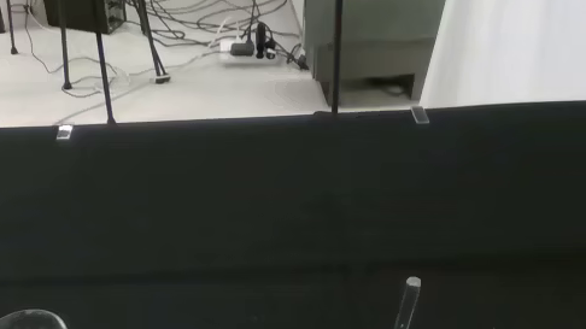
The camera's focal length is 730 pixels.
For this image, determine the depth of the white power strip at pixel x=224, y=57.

296.5 cm

